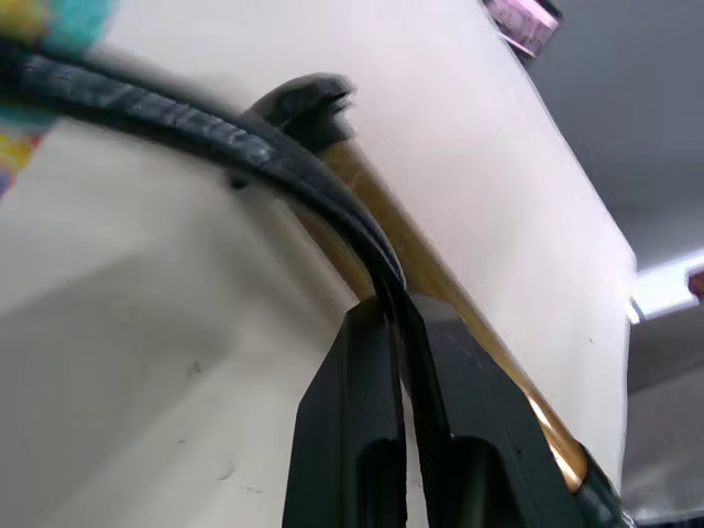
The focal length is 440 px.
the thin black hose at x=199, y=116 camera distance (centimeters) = 5.4
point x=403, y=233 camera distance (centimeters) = 13.0
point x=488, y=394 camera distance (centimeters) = 6.4
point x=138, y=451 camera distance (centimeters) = 9.4
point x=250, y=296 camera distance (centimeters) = 12.9
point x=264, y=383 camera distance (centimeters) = 12.1
